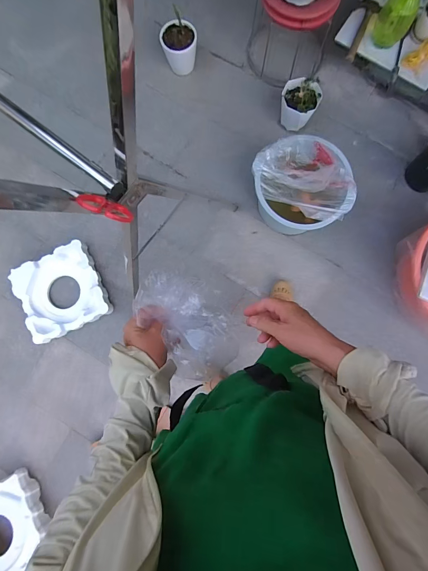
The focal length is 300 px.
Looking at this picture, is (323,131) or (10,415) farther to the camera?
(323,131)

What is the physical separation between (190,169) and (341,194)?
2.328ft

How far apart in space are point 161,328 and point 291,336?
7.55 inches

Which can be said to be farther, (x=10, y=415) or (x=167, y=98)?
(x=167, y=98)

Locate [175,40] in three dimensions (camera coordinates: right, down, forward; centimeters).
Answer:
(-17.4, -111.2, 138.2)

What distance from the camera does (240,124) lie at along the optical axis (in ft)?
4.972

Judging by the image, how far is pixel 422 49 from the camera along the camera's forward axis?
4.365ft

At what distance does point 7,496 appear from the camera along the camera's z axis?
1287 mm

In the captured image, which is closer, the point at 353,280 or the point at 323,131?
the point at 353,280

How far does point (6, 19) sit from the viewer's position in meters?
1.671

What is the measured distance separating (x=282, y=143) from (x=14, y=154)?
1.261m

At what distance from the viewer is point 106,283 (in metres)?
1.437

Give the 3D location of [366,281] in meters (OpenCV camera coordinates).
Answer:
(0.683, -0.018, 1.363)

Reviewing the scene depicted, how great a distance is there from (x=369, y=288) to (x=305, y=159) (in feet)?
2.077

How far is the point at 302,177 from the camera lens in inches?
49.60

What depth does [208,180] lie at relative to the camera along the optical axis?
4.801 ft

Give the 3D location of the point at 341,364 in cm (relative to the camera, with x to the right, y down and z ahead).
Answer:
(15.0, 9.2, 35.7)

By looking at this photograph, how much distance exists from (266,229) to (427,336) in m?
0.897

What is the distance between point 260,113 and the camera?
1.505 m

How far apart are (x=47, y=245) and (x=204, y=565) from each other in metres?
1.555

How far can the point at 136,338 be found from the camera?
44.7cm
